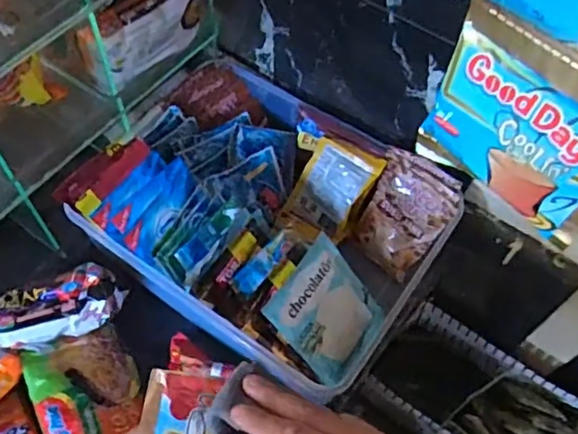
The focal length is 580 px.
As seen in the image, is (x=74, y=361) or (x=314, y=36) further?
(x=314, y=36)

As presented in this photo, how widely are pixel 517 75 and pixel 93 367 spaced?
43.1 centimetres

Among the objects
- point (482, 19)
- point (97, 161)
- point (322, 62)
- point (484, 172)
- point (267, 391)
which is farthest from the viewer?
point (322, 62)

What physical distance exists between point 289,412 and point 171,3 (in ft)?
1.25

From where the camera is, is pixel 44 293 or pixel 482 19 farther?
pixel 44 293

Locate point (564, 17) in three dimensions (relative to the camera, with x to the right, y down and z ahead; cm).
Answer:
(9.2, -6.6, 19.8)

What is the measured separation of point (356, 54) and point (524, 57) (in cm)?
36.9

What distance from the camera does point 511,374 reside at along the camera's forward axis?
0.69 metres

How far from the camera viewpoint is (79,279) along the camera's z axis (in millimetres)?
519

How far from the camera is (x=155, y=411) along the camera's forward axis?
361 mm

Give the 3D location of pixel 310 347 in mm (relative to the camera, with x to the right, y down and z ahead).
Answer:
(18, 111, 496)

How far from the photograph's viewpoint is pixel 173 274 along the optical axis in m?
0.51

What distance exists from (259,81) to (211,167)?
122 millimetres

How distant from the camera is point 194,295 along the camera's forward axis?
0.50 metres

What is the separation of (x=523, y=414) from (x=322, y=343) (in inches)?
12.31

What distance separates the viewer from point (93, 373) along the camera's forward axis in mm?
510

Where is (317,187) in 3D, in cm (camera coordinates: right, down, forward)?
(3.0, -3.1, 61.1)

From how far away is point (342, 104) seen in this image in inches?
24.52

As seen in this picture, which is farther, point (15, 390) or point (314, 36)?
point (314, 36)

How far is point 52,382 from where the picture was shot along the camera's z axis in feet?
1.61

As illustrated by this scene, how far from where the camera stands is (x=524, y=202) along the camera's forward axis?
0.851 feet

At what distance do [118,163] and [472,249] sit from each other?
36.9 centimetres

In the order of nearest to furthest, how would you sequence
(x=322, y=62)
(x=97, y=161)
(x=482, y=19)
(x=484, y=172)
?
(x=482, y=19) < (x=484, y=172) < (x=97, y=161) < (x=322, y=62)
